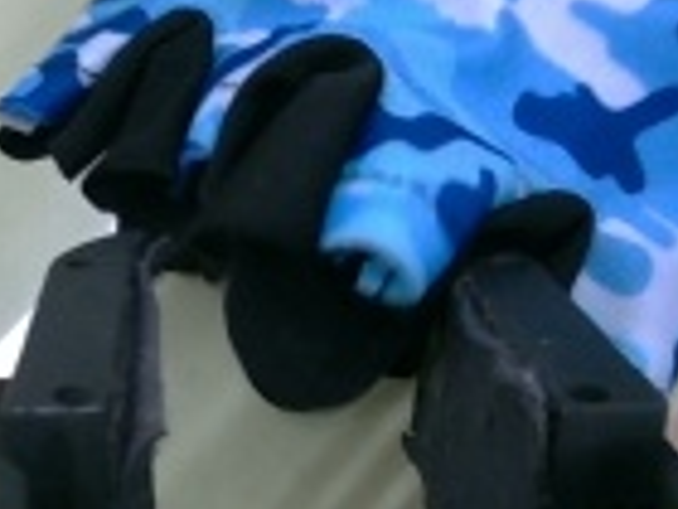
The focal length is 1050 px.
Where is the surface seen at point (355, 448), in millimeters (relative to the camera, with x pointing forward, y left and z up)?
(177, -2, -32)

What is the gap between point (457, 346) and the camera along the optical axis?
0.095 m

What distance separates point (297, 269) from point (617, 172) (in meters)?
0.054

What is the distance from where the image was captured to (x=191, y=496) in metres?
0.172

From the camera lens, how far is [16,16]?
0.194 m

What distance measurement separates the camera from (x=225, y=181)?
10.1 cm

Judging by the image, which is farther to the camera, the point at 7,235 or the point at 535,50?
the point at 7,235

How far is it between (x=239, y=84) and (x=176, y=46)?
15 millimetres

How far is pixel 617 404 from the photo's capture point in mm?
76

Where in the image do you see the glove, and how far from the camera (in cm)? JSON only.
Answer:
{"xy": [588, 26], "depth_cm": 14.1}

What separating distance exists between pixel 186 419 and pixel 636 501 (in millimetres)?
110

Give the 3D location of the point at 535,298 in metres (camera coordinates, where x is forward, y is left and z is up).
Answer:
(0.095, -0.017, -0.004)

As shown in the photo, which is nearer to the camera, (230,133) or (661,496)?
(661,496)

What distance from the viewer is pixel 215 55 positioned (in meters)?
0.121

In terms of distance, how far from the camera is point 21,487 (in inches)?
2.69

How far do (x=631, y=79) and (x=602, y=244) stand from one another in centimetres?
3.2

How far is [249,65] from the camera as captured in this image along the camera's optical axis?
0.115 meters

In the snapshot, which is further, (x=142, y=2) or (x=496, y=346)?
(x=142, y=2)
